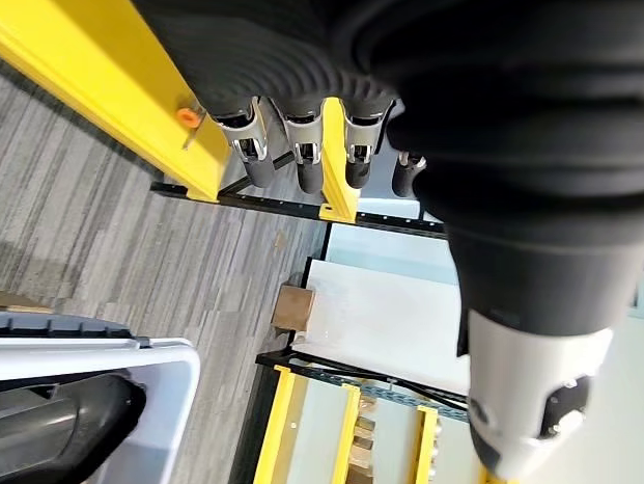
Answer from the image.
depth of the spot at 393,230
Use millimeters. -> 699 mm
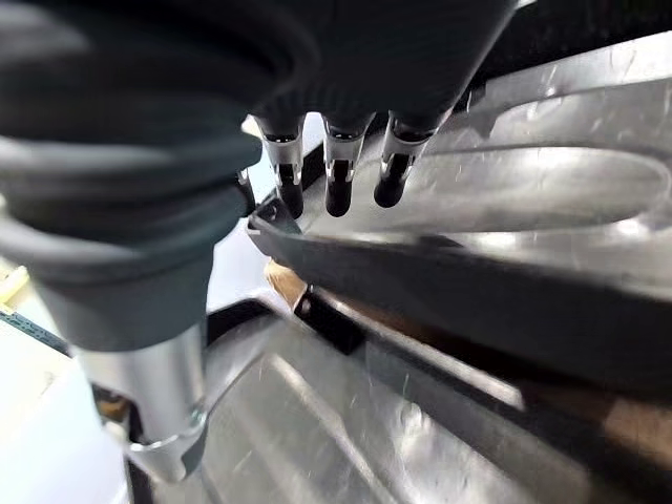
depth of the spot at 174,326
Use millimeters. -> 65 mm
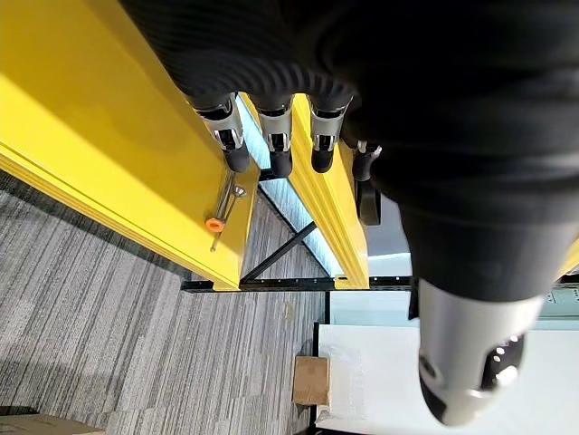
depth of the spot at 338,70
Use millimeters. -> 61 mm
